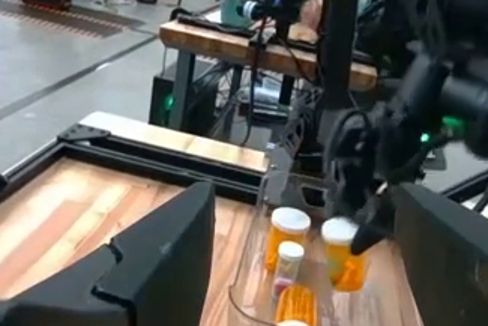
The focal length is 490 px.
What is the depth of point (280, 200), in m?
0.651
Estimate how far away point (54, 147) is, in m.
0.729
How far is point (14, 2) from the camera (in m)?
5.269
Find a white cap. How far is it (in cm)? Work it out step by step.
Location: (289, 218)
Endpoints: (272, 216), (309, 225)
Span in pixels = √((309 - 272)² + (225 - 216)²) = 38 px
Physical span ≈ 4.3 cm
Distance = focal length · physical span / span in pixels = 490 · 4.3 / 38 = 55.4 cm
